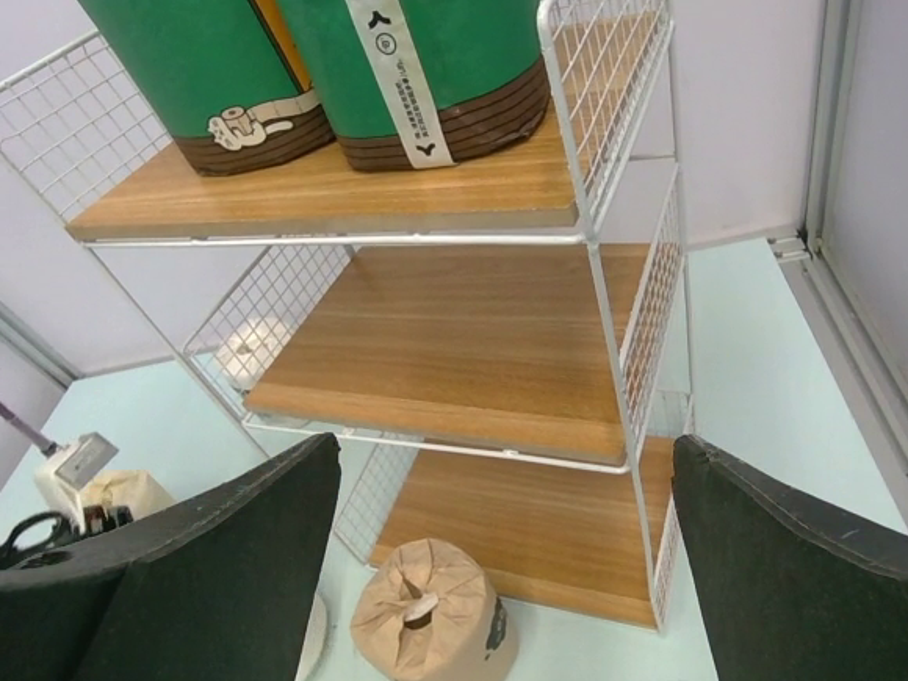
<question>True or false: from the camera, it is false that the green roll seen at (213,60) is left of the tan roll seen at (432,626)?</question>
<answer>False</answer>
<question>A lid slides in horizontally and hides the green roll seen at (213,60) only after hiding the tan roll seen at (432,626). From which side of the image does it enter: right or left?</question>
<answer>Right</answer>
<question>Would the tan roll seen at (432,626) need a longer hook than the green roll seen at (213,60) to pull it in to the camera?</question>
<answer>Yes</answer>
